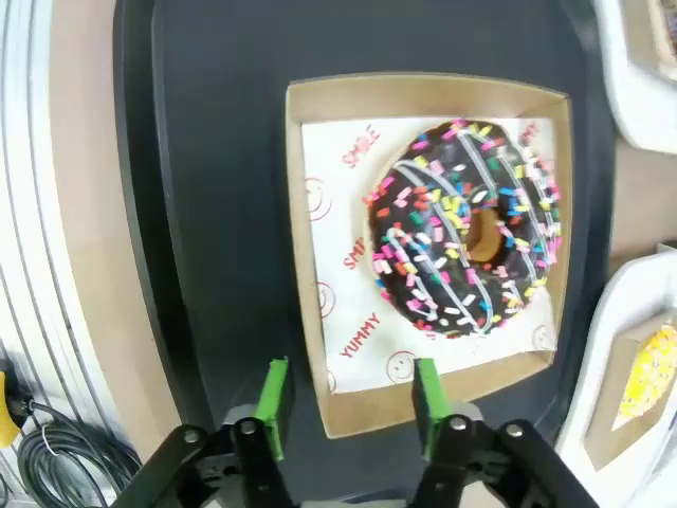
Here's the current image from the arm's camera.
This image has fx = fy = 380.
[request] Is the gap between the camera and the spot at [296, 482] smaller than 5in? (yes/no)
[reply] no
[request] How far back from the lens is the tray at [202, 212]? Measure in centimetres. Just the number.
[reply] 15.5
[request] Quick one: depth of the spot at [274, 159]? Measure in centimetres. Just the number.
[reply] 15.6
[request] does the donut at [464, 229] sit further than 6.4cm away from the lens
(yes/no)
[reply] yes
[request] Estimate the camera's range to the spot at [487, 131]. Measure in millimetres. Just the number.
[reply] 136
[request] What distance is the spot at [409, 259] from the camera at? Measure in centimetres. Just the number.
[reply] 14.1
